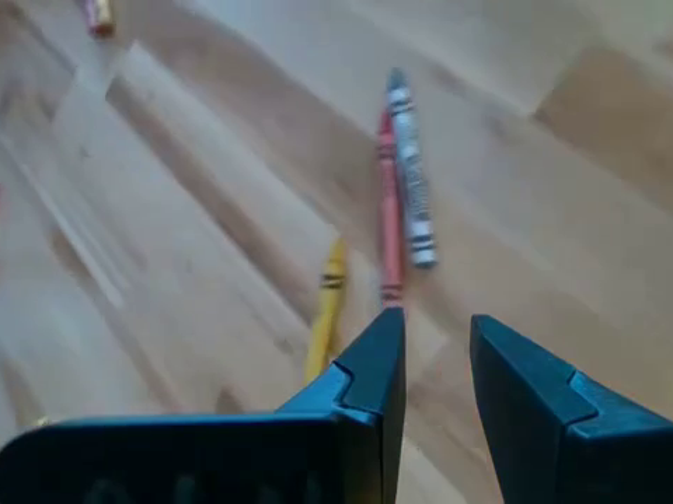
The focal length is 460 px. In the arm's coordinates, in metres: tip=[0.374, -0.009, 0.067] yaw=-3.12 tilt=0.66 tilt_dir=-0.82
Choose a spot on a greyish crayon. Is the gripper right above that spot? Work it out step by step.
Greyish crayon: at (414, 184)
Going straight down, the gripper lands at: (522, 321)
Gap right in the picture ≈ -0.044 m
Gap up in the picture ≈ 0.058 m
Picture right, in the arm's axes = (cos(yaw), sin(yaw)) = (cos(-3.12), sin(-3.12)) = (-1.000, -0.022)
Picture up, in the arm's axes = (-sin(yaw), cos(yaw)) = (0.022, -1.000)
Move = gap right × picture right + gap up × picture up = -0.044 × (-1.000, -0.022) + 0.058 × (0.022, -1.000) = (0.045, -0.057) m
New position = tip + move = (0.374, -0.009) + (0.045, -0.057) = (0.419, -0.066) m
Length of the move = √(0.045² + (-0.057)²) = 0.073 m
Lined up (within 0.02 m)? 0.073 ≥ 0.02, so no
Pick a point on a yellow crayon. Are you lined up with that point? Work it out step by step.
Yellow crayon: at (335, 266)
Going straight down, the gripper lands at: (522, 321)
Gap right in the picture ≈ -0.084 m
Gap up in the picture ≈ 0.024 m
Picture right, in the arm's axes = (cos(yaw), sin(yaw)) = (cos(-3.12), sin(-3.12)) = (-1.000, -0.022)
Picture up, in the arm's axes = (-sin(yaw), cos(yaw)) = (0.022, -1.000)
Move = gap right × picture right + gap up × picture up = -0.084 × (-1.000, -0.022) + 0.024 × (0.022, -1.000) = (0.085, -0.022) m
New position = tip + move = (0.374, -0.009) + (0.085, -0.022) = (0.459, -0.031) m
Length of the move = √(0.085² + (-0.022)²) = 0.088 m
Lined up (within 0.02 m)? 0.088 ≥ 0.02, so no
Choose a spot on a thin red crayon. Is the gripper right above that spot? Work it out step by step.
Thin red crayon: at (391, 230)
Going straight down, the gripper lands at: (522, 321)
Gap right in the picture ≈ -0.054 m
Gap up in the picture ≈ 0.038 m
Picture right, in the arm's axes = (cos(yaw), sin(yaw)) = (cos(-3.12), sin(-3.12)) = (-1.000, -0.022)
Picture up, in the arm's axes = (-sin(yaw), cos(yaw)) = (0.022, -1.000)
Move = gap right × picture right + gap up × picture up = -0.054 × (-1.000, -0.022) + 0.038 × (0.022, -1.000) = (0.055, -0.037) m
New position = tip + move = (0.374, -0.009) + (0.055, -0.037) = (0.429, -0.046) m
Length of the move = √(0.055² + (-0.037)²) = 0.066 m
Lined up (within 0.02 m)? 0.066 ≥ 0.02, so no
